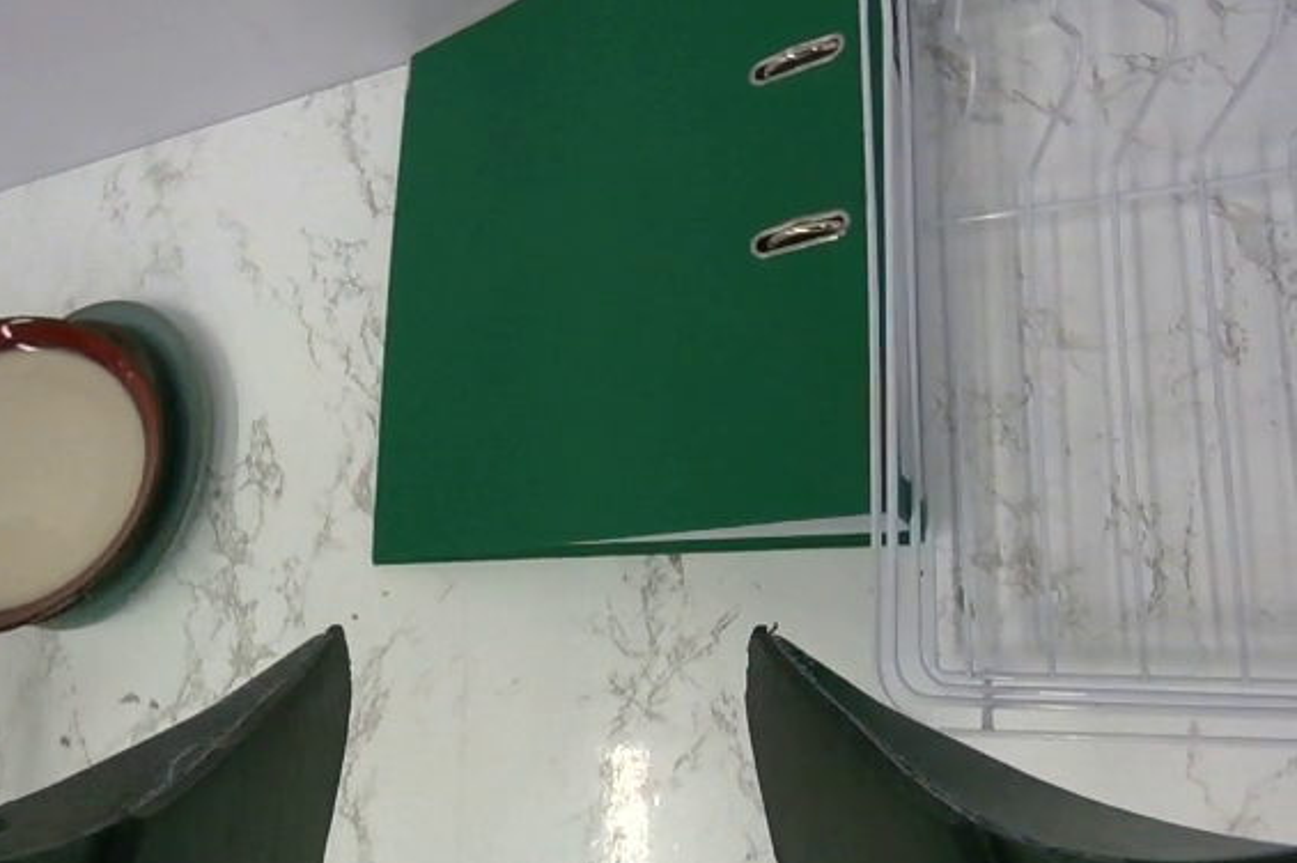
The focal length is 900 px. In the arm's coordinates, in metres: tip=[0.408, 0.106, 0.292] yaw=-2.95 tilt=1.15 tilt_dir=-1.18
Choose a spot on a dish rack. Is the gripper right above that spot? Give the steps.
Dish rack: at (1091, 368)
Spot straight below the gripper: (807, 716)
Offset right in the picture ≈ 0.128 m
Offset up in the picture ≈ 0.139 m
Picture right, in the arm's axes = (cos(yaw), sin(yaw)) = (cos(-2.95), sin(-2.95)) = (-0.982, -0.190)
Picture up, in the arm's axes = (-sin(yaw), cos(yaw)) = (0.190, -0.982)
Move = offset right × picture right + offset up × picture up = 0.128 × (-0.982, -0.190) + 0.139 × (0.190, -0.982) = (-0.099, -0.161) m
Target = tip + move = (0.408, 0.106) + (-0.099, -0.161) = (0.309, -0.055) m
Distance to move = √((-0.099)² + (-0.161)²) = 0.189 m
Lined up (within 0.02 m)? 0.189 ≥ 0.02, so no
